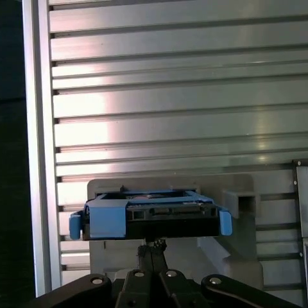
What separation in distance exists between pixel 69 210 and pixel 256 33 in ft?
1.145

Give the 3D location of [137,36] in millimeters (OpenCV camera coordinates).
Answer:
(-23, -160, 346)

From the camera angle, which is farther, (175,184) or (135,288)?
(175,184)

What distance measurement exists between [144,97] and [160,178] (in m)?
0.112

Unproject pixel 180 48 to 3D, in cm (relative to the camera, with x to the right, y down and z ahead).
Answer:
(3.6, -14.3, 34.8)

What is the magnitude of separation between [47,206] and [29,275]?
1011mm

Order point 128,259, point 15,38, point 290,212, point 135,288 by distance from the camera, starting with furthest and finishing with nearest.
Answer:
point 15,38 → point 290,212 → point 128,259 → point 135,288

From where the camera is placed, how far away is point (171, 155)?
13.52 inches

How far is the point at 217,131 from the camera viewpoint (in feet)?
1.137

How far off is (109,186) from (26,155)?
967 mm

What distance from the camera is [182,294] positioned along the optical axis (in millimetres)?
94

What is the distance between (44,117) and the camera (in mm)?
338

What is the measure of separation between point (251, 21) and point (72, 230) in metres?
0.350

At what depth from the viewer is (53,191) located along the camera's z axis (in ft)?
1.095

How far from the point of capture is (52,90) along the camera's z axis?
341mm

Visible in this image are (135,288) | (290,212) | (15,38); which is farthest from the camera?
(15,38)

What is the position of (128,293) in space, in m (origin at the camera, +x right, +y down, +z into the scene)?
(-0.009, 0.052, 0.093)

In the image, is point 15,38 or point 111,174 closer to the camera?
point 111,174

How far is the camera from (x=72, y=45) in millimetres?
343

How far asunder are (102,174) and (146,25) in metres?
0.212

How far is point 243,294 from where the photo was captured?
0.100 metres

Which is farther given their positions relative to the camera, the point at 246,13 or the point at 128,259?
the point at 246,13

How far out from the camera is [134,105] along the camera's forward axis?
1.126ft
